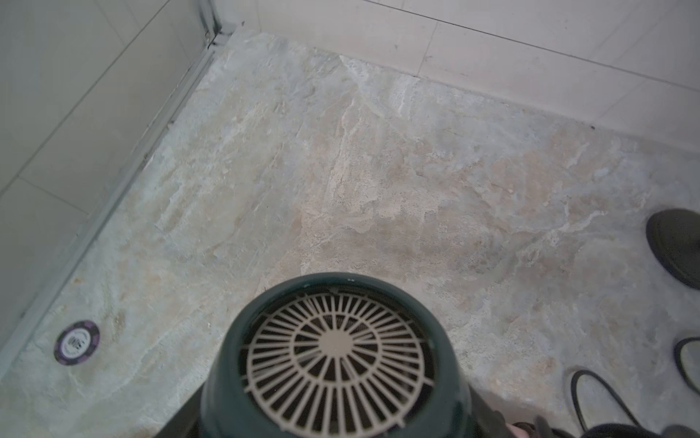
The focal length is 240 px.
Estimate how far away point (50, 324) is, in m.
0.250
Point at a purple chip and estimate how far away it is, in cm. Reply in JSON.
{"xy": [76, 342], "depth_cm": 24.5}
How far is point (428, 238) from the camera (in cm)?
31.7
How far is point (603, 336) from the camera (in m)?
0.292
